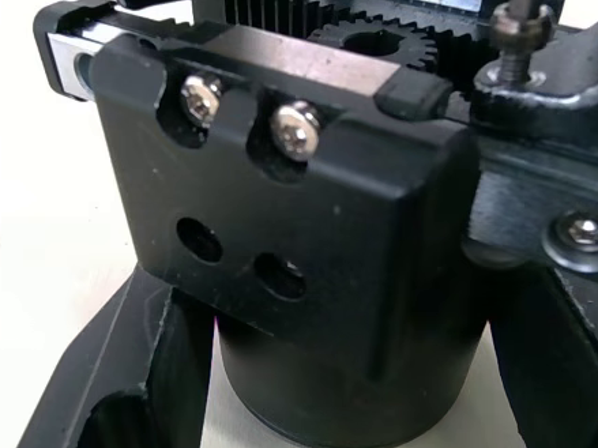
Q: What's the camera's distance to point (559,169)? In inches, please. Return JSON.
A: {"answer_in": 1.9}
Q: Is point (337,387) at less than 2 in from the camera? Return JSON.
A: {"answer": false}
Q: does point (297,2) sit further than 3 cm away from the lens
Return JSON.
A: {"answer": true}
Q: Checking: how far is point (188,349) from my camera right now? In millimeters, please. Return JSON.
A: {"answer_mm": 71}
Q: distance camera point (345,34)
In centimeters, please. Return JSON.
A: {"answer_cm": 6.1}
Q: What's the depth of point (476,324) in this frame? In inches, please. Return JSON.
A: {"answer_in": 2.9}
